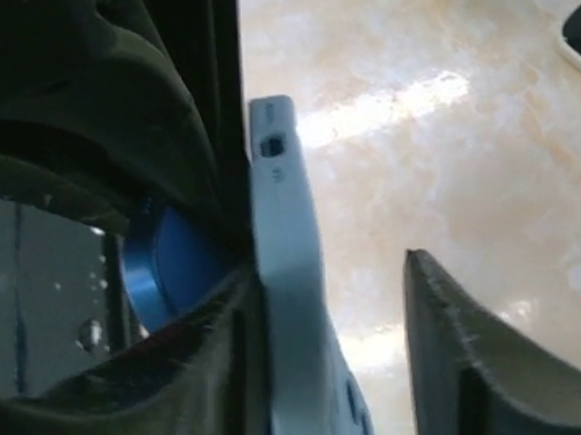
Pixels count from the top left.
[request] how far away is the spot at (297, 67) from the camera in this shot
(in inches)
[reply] 15.3 in
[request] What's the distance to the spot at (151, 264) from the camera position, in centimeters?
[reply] 12.7 cm
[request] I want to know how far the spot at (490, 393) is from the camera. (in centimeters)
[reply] 7.1 cm
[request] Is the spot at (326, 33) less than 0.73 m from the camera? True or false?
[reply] True
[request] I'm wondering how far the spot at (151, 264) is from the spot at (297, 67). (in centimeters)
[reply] 28.3 cm
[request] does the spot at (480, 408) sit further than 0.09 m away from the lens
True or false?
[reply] False
